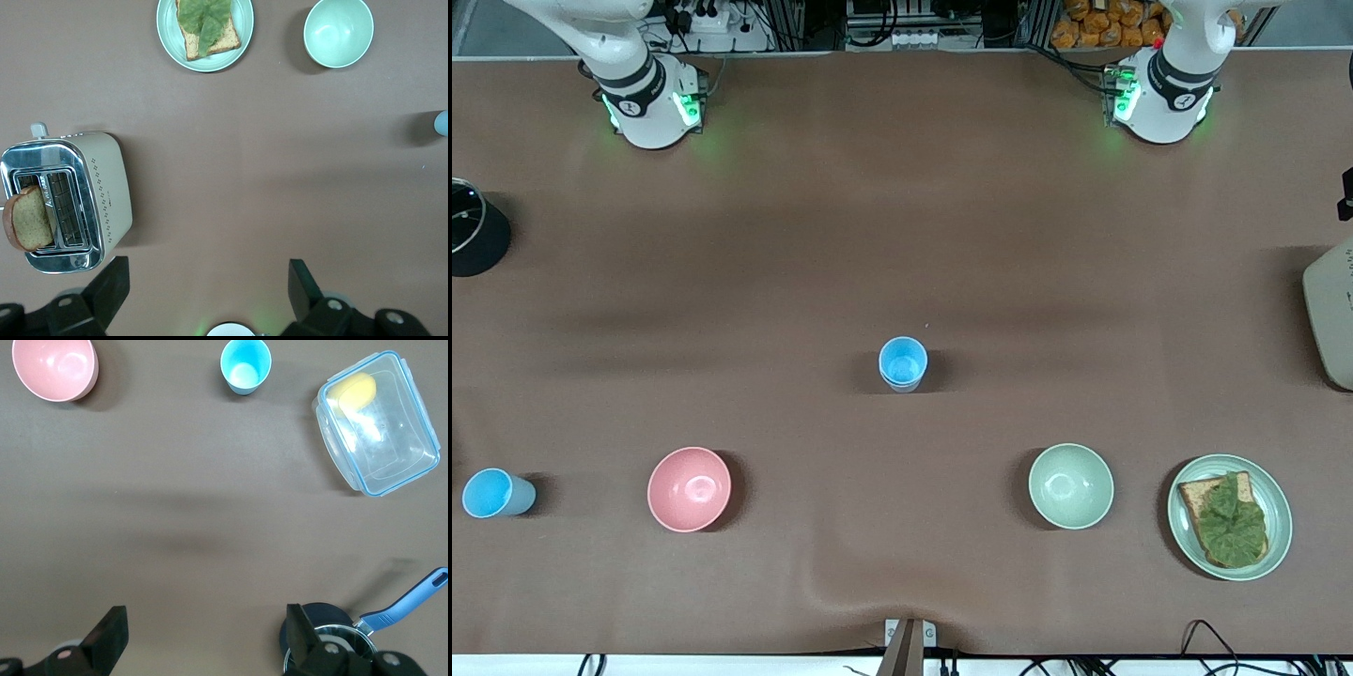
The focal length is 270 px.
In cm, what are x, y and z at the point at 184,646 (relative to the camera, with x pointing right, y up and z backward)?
(-8.8, -29.6, -58.2)

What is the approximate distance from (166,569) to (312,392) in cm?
43.9

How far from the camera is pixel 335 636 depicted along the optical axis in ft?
1.588

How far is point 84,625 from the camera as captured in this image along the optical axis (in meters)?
0.579

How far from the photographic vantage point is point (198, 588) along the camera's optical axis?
21.95 inches

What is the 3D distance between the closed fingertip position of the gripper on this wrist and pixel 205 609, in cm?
42.9

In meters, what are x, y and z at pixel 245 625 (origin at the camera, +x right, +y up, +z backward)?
(0.041, -0.247, -0.570)

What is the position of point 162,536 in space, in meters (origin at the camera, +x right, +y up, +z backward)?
(-0.127, -0.054, -0.540)

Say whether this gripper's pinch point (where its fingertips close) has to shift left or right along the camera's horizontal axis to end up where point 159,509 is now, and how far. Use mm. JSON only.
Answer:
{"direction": "left", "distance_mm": 119}

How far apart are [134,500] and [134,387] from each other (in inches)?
8.27

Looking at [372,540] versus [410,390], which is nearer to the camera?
[410,390]

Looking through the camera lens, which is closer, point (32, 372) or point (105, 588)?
point (32, 372)

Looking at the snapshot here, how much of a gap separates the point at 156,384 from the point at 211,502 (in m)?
0.238

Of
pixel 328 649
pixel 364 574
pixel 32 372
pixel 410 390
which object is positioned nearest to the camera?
pixel 328 649

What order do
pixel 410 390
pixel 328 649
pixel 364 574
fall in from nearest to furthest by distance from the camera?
pixel 328 649 → pixel 410 390 → pixel 364 574

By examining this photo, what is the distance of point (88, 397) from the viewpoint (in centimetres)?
49.7

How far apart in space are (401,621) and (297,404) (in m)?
0.488

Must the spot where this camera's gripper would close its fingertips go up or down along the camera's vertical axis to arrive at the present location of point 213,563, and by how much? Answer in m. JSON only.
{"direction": "down", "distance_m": 0.050}

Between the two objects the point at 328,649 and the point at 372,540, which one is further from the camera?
the point at 372,540

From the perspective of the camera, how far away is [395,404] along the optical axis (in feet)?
1.415

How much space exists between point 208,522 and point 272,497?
132mm

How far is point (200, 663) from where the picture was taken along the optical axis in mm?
589

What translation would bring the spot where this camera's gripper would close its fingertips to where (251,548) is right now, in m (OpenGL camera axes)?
(0.061, -0.018, -0.376)

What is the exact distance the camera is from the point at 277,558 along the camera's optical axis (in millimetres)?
542

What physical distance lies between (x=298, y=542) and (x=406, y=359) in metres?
0.378

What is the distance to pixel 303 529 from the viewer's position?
530 millimetres

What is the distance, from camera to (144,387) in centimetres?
49.2
